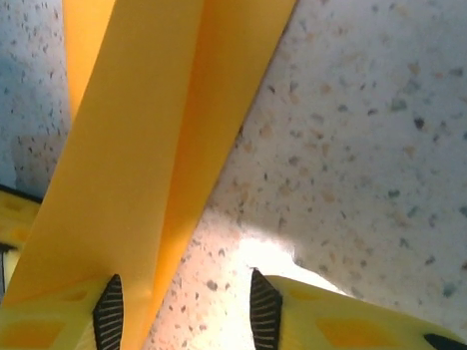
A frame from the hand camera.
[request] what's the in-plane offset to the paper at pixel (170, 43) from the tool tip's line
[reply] left 0.2 inches / up 2.2 inches
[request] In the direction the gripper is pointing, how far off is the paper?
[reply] 0.8 inches
